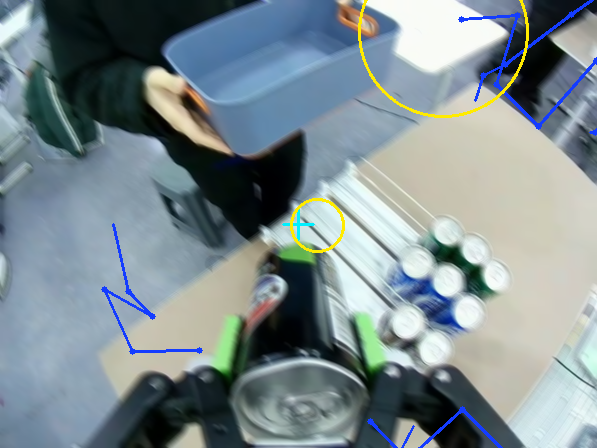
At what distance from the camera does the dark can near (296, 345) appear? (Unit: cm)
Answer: Approximately 10 cm
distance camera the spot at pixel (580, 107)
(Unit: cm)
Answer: Approximately 116 cm
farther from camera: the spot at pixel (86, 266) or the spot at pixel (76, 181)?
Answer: The spot at pixel (76, 181)
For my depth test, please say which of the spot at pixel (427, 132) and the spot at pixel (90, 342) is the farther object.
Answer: The spot at pixel (90, 342)
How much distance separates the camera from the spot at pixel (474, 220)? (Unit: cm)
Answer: Approximately 64 cm
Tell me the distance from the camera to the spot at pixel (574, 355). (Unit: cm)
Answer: Approximately 60 cm
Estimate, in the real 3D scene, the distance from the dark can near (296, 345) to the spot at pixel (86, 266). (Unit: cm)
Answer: Approximately 191 cm
